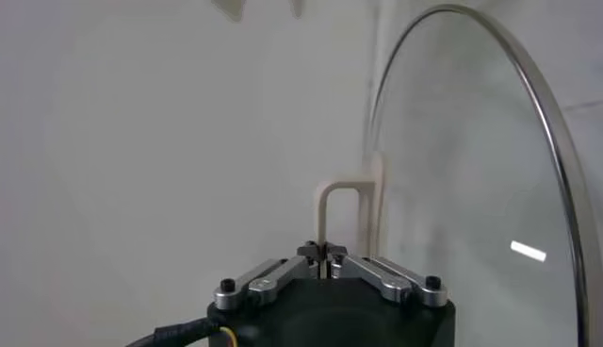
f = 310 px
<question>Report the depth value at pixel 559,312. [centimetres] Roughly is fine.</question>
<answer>Approximately 14cm.</answer>
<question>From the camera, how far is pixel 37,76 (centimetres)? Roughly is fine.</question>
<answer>Its depth is about 59cm.</answer>
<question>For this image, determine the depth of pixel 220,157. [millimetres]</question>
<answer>I'd say 615mm.</answer>
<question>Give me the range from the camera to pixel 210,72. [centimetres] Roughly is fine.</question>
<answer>Approximately 58cm.</answer>
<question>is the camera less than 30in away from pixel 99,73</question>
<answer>yes</answer>
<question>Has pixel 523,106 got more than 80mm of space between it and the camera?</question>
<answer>yes</answer>
